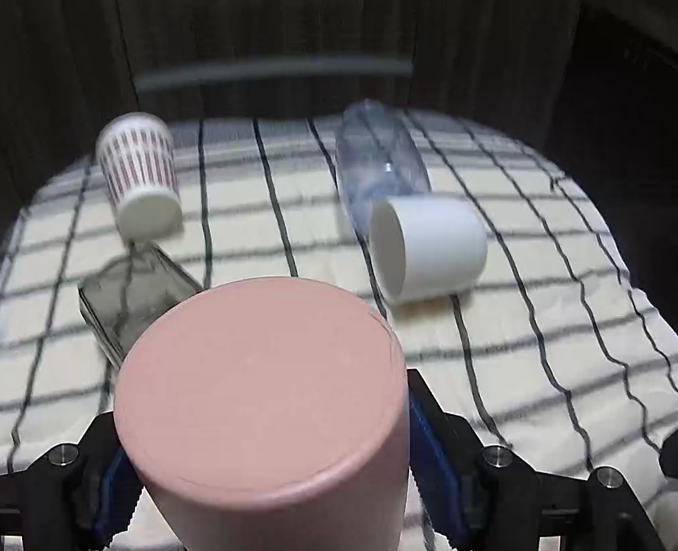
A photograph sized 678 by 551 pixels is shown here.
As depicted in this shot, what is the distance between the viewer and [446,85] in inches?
34.18

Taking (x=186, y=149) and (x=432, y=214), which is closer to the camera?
(x=432, y=214)

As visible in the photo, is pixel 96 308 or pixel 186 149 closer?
pixel 96 308

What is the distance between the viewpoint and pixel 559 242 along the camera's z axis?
0.34 metres

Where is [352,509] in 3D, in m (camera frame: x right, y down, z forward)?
(0.004, 0.044, 0.069)

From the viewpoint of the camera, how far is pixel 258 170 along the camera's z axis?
15.04 inches

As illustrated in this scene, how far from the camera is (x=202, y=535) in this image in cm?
6.6

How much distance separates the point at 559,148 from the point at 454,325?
907 millimetres

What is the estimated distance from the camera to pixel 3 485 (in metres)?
0.06

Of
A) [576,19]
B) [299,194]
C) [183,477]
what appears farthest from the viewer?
[576,19]

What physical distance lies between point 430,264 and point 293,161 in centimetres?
21.1

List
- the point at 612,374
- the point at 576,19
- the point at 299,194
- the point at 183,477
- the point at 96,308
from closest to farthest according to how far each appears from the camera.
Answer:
the point at 183,477 < the point at 96,308 < the point at 612,374 < the point at 299,194 < the point at 576,19

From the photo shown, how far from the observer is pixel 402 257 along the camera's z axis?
0.24 metres

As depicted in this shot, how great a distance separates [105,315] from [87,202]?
0.21 meters

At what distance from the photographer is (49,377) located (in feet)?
0.70

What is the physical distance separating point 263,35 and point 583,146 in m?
0.77

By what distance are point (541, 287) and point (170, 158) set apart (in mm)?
323

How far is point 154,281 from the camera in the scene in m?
0.21

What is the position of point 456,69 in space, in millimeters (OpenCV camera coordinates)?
(285, -467, 839)

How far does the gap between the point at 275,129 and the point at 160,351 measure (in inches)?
16.01

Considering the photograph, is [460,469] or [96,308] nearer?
[460,469]

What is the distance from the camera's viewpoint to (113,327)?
7.56 inches

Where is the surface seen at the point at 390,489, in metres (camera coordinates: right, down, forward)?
(0.012, 0.046, 0.081)
